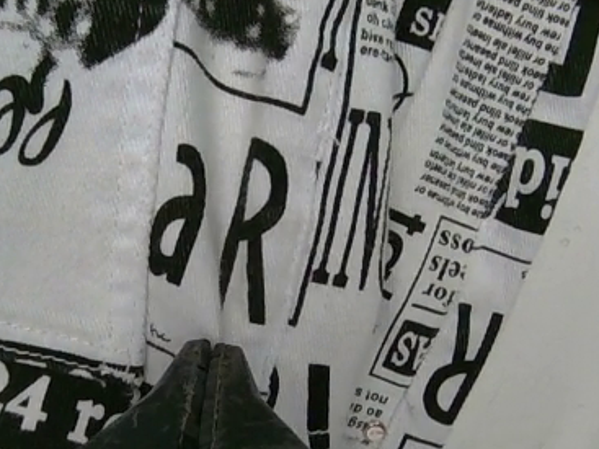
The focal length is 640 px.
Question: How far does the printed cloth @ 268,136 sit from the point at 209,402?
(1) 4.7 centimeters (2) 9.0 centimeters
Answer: (2) 9.0 centimeters

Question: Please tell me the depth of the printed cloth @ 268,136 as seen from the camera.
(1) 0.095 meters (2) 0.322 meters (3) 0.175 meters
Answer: (3) 0.175 meters

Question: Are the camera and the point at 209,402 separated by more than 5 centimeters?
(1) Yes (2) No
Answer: (1) Yes

